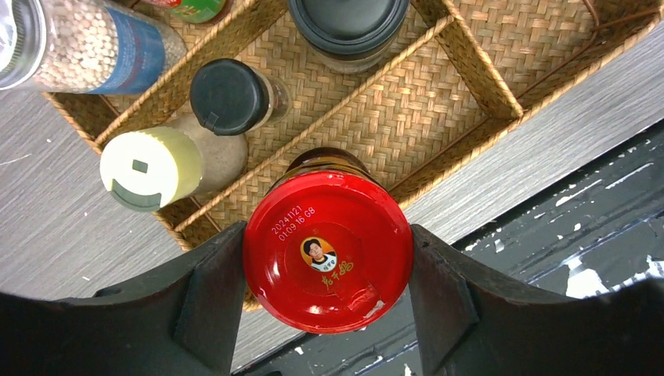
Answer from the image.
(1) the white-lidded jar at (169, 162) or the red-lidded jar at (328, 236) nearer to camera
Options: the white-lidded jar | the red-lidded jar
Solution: the red-lidded jar
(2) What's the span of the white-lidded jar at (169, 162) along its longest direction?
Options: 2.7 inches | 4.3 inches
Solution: 4.3 inches
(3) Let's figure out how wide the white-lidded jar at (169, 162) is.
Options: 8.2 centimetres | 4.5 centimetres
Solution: 4.5 centimetres
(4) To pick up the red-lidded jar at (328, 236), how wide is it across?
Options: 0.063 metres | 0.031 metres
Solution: 0.063 metres
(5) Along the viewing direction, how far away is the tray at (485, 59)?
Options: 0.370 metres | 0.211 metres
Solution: 0.211 metres
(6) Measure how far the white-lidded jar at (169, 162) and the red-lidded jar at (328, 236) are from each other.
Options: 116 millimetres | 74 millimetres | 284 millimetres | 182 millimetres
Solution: 116 millimetres
